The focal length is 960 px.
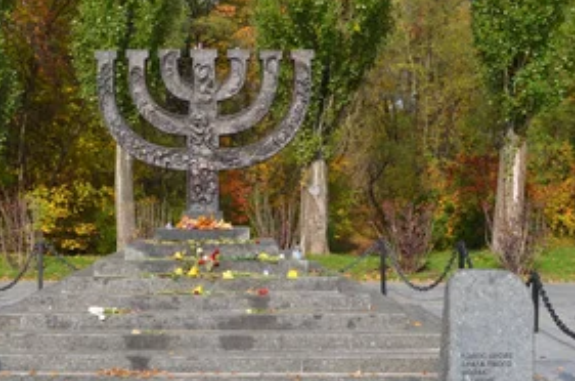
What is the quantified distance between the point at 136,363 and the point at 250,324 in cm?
134

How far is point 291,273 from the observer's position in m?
11.2

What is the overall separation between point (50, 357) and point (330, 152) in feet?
39.5

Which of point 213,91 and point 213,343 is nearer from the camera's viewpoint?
point 213,343

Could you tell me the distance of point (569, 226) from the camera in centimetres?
2971

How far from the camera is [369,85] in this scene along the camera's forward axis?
29.9m

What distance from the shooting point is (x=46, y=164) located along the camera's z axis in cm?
2838

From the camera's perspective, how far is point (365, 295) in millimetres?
10806

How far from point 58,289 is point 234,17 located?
19.6 metres

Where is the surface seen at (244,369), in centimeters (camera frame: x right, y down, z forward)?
(-41, 170, 916)

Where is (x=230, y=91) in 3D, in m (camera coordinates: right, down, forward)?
(-0.79, -1.36, 13.12)

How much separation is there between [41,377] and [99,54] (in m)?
5.50

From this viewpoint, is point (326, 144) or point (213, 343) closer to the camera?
point (213, 343)

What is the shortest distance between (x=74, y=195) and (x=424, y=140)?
1077 centimetres

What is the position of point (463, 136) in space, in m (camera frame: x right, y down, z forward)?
(5.35, -1.67, 30.09)

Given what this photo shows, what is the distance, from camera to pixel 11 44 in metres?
25.4

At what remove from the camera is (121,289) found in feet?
35.1

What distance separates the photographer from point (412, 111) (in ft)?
102

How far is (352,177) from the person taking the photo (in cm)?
2913

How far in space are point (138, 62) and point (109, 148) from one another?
14.4 metres

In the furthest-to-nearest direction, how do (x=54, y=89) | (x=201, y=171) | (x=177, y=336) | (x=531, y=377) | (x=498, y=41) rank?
(x=54, y=89), (x=498, y=41), (x=201, y=171), (x=177, y=336), (x=531, y=377)

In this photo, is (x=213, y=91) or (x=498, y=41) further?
(x=498, y=41)

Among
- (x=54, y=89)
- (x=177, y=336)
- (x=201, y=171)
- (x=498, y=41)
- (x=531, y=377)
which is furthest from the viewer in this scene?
(x=54, y=89)
